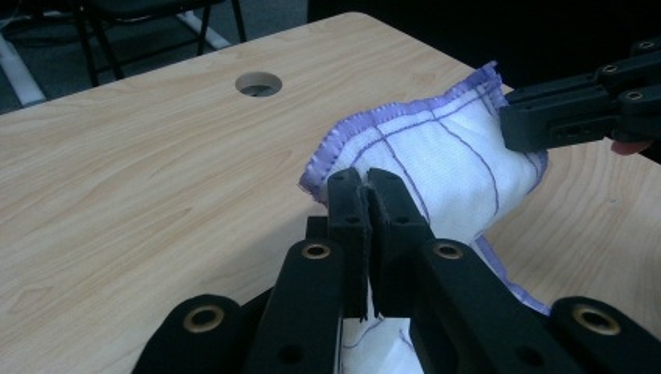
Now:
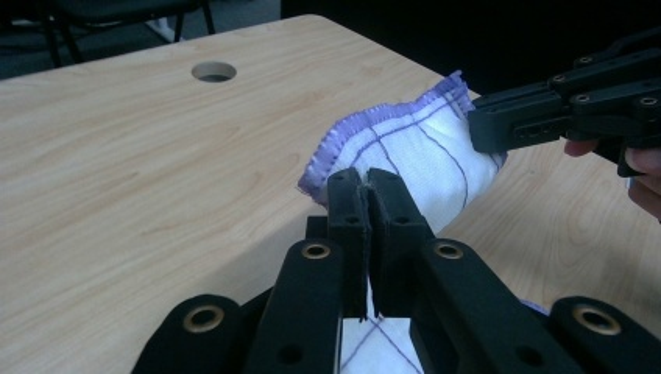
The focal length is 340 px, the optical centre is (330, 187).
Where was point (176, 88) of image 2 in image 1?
[222, 104]
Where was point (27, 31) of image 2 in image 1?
[58, 23]
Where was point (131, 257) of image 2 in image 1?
hidden
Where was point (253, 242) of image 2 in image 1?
hidden
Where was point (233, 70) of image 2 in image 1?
[278, 82]
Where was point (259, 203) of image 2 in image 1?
hidden
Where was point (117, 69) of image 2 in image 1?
[160, 83]
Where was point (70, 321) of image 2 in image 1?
out of view
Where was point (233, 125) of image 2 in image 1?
[284, 148]
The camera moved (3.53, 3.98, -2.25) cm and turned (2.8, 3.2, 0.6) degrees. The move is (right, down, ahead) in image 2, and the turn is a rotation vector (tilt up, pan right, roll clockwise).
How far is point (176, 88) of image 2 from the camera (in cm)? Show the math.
Match in image 1: (222, 104)
Lens distortion: small
With the camera's turn undone = (222, 104) rotated by (-2.8, -3.2, -0.6) degrees = (201, 121)
Parallax in y = 121 - 88 = 33 px
Pixels from centre = 121 - 187 = -66 px
Depth = (focal length * move down - pixels from centre * move ahead) / parallax = (340 * 3.98 - (-66) * (-2.25)) / 33 = (1353.2 - 148.5) / 33 = 1204.7 / 33 = 36.5 cm
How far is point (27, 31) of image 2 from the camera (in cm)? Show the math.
Match in image 1: (58, 23)
Lens distortion: small
With the camera's turn undone = (58, 23) rotated by (-2.8, -3.2, -0.6) degrees = (30, 39)
Parallax in y = 39 - 31 = 8 px, too small to triangulate
Depth ≈ 154.1 cm
